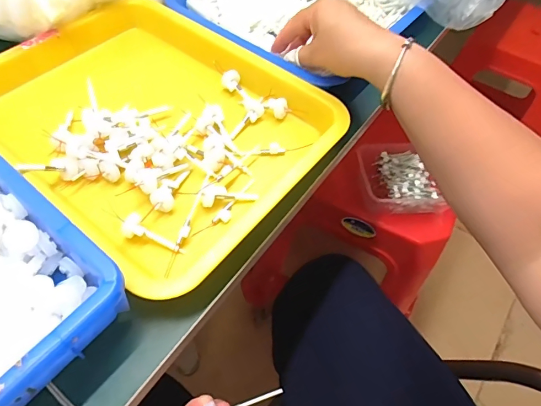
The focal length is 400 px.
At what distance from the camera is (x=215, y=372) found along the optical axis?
3.004ft

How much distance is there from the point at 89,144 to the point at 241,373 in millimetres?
740

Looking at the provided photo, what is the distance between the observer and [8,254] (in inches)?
10.85

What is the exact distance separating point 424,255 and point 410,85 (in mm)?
401

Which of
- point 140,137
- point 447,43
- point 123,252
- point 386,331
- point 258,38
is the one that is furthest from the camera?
point 447,43

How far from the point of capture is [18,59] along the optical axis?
15.75 inches

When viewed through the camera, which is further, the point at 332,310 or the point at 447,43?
the point at 447,43

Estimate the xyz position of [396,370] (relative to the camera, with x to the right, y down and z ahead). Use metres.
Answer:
(0.152, 0.203, 0.504)

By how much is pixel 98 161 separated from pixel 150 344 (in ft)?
0.525

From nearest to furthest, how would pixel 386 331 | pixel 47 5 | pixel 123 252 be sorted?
pixel 123 252 < pixel 47 5 < pixel 386 331

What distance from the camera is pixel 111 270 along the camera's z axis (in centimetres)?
24.7

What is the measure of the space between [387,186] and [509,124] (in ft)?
1.055

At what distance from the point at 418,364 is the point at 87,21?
573 mm

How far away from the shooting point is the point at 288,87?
0.408 metres

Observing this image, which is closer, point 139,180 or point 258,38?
point 139,180

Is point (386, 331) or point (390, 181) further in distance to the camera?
point (390, 181)

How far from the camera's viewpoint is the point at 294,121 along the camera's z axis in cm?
41.3

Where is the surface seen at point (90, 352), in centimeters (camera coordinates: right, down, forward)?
(-13.0, 10.8, 28.6)

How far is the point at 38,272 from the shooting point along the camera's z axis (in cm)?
28.0

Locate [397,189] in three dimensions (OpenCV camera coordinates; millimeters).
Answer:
(200, -22, 646)

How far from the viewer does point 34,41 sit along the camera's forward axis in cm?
41.4

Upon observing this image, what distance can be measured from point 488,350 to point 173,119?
0.939 meters

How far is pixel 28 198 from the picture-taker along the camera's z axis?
10.78 inches
